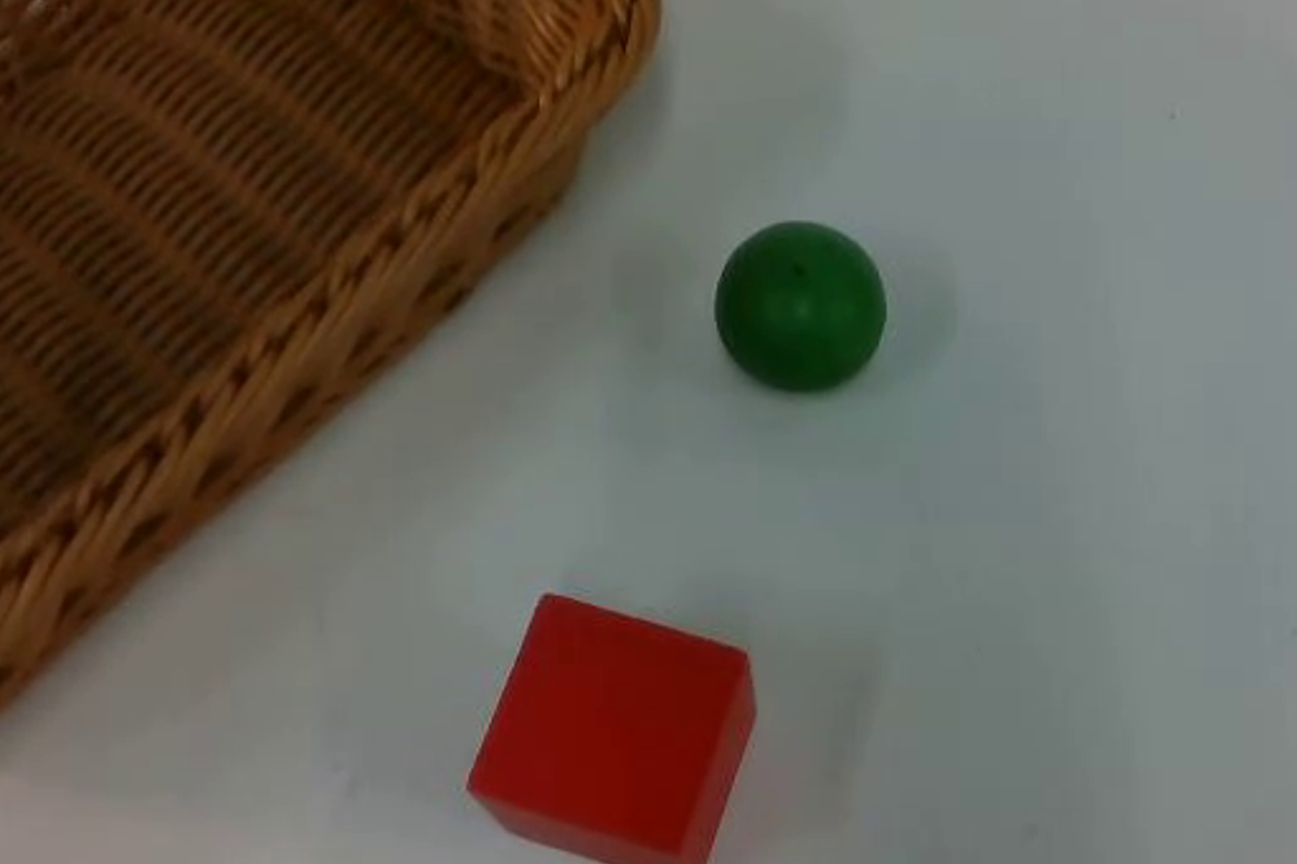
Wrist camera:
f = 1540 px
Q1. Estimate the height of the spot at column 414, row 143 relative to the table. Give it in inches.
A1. 0.7 inches.

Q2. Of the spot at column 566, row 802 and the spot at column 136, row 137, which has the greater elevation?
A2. The spot at column 566, row 802.

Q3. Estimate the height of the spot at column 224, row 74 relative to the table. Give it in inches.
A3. 0.7 inches.

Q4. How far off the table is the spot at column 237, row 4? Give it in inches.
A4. 0.7 inches.

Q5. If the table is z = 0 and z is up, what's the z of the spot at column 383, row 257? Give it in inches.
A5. 2.6 inches.

